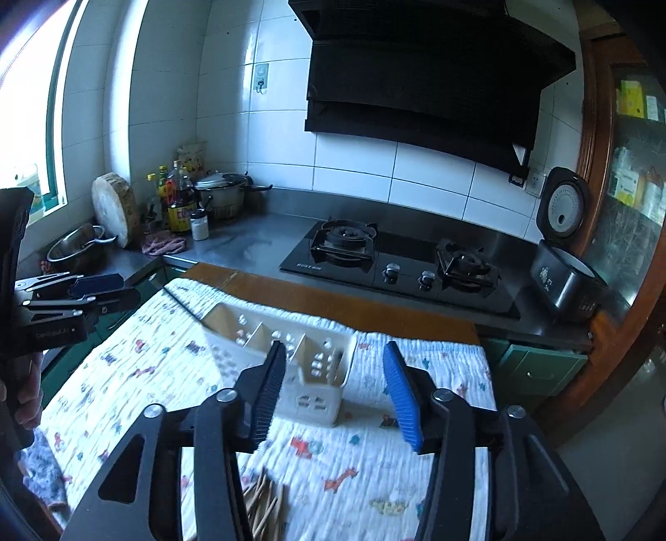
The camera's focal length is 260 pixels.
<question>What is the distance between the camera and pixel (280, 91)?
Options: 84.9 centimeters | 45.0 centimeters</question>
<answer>84.9 centimeters</answer>
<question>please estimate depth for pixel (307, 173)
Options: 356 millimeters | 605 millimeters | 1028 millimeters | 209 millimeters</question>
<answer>1028 millimeters</answer>
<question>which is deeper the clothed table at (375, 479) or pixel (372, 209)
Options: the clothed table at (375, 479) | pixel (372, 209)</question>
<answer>pixel (372, 209)</answer>
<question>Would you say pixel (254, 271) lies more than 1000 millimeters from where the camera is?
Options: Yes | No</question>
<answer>No</answer>
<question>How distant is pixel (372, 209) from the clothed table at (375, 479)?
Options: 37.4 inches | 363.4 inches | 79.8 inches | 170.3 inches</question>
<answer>37.4 inches</answer>
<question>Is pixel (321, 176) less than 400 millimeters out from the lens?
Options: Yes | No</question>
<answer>No</answer>
